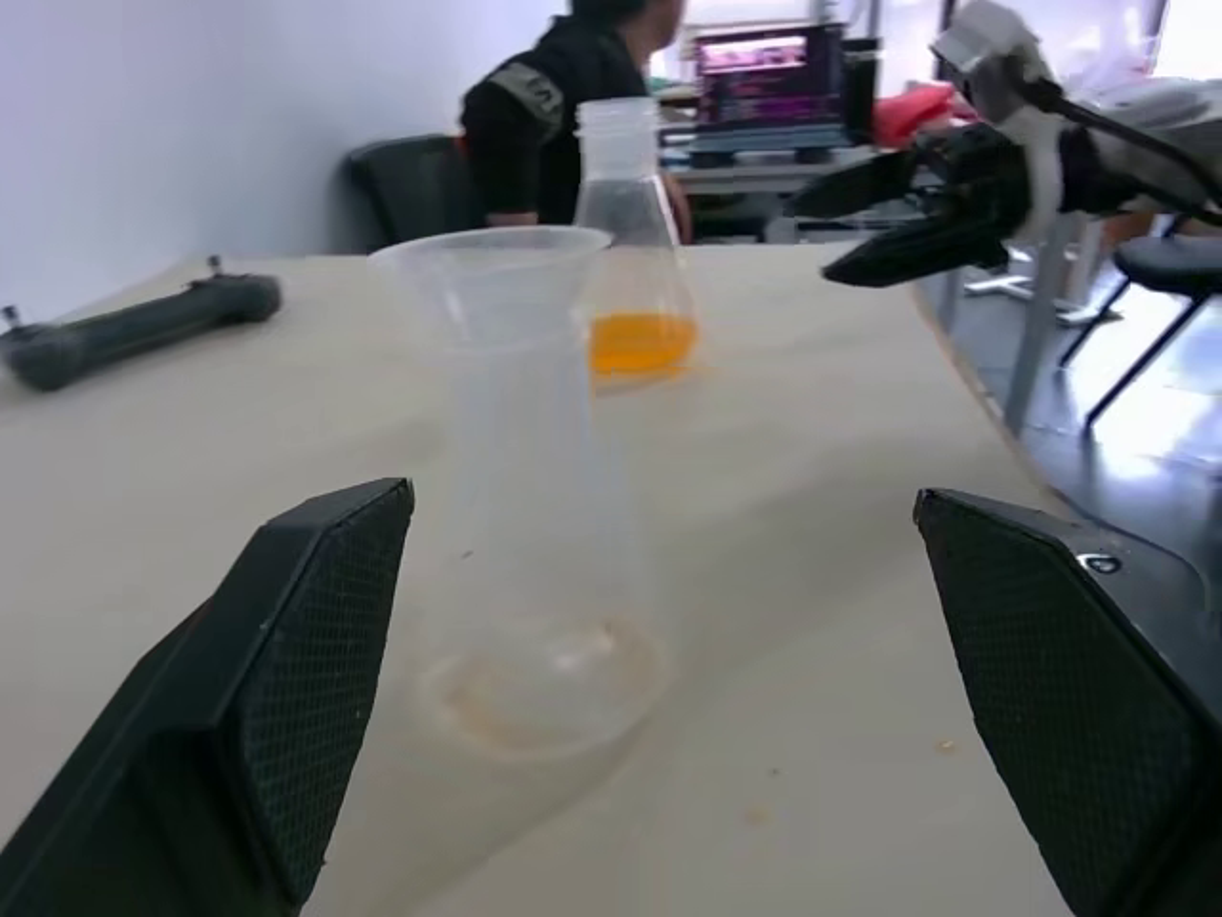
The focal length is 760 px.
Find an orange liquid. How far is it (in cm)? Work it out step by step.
Location: (625, 342)
Edges: (643, 314), (643, 371)
Span in the image = 371 − 314 = 57 px
Physical span ≈ 3.8 cm
Depth = focal length × physical span / span in the image = 760 × 3.8 / 57 = 50.7 cm
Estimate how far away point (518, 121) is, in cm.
92.6
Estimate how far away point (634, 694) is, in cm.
25.2
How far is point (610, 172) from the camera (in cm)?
42.0
